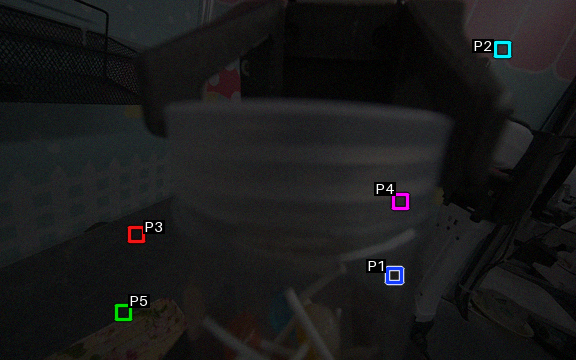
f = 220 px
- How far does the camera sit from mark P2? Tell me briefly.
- Somewhere near 53.9 cm.
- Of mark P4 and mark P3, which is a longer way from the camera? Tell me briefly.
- Looks like mark P3.
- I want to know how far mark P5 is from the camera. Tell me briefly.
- Estimated at 40.9 cm.
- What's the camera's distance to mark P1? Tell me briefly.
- Estimated at 6.1 cm.
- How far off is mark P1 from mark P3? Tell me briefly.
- About 69.7 cm.
